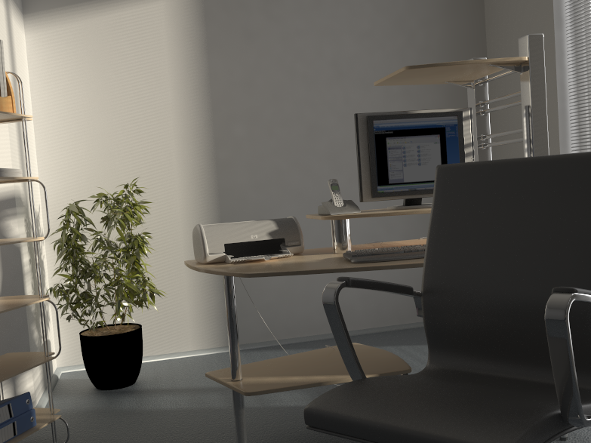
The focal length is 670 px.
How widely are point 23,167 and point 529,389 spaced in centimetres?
292

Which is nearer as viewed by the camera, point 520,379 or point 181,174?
point 520,379

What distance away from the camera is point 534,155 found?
106 inches

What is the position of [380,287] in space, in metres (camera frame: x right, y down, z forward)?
(0.21, 0.16, 1.67)

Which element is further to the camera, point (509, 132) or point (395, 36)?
point (395, 36)

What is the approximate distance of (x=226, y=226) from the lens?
276cm

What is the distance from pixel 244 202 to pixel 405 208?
169 cm

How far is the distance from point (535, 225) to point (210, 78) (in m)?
3.01

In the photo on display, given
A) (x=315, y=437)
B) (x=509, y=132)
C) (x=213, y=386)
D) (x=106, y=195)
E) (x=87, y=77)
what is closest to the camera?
(x=315, y=437)

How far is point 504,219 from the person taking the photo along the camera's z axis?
168 cm

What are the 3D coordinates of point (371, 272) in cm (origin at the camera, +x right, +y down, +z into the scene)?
(52, 35, 453)

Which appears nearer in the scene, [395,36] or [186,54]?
[186,54]

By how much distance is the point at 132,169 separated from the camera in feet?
13.7

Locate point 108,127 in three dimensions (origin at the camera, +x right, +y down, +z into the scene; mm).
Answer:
(-1139, -574, 4136)

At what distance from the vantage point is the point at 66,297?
354 centimetres

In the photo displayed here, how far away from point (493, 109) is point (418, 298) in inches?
58.9

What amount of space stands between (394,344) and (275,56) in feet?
6.52

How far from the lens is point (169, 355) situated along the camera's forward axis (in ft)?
13.9

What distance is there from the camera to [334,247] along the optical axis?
2.75 metres

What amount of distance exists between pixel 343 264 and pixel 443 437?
1.16 metres

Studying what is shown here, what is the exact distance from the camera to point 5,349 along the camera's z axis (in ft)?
10.3

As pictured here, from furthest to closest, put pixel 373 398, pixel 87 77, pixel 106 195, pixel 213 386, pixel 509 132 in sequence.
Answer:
pixel 87 77, pixel 106 195, pixel 213 386, pixel 509 132, pixel 373 398

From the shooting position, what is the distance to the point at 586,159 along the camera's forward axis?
1.57m
